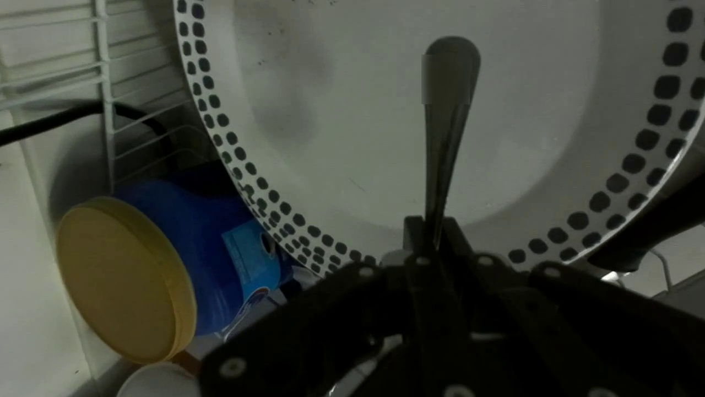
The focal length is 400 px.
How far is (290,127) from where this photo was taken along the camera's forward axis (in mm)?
260

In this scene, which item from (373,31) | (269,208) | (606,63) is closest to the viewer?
(606,63)

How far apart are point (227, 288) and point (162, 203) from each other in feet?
0.28

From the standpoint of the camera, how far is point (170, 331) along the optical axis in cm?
31.3

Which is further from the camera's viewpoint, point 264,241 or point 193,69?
point 264,241

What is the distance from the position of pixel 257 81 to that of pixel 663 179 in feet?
0.71

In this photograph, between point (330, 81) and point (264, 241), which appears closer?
point (330, 81)

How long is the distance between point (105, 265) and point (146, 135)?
13.9 centimetres

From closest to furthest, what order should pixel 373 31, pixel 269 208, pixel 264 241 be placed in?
pixel 373 31 < pixel 269 208 < pixel 264 241

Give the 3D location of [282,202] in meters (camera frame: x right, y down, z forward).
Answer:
(-0.049, 0.002, 0.276)

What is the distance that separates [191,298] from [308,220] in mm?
114

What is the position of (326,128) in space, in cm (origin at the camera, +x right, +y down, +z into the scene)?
(-1.7, -4.4, 25.0)

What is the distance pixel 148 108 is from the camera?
0.39m

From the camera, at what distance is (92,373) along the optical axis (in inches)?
25.09

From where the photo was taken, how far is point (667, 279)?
0.26m

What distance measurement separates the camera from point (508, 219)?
209 mm

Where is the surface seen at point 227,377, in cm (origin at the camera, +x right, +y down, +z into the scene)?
(-2.5, 3.6, 8.1)

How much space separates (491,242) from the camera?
219 millimetres

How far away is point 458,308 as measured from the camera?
0.10 meters

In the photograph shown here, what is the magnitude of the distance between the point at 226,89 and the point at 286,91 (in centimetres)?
4.0

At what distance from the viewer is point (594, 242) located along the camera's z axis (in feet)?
0.60

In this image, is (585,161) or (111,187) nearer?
(585,161)

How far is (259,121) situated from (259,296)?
7.16 inches
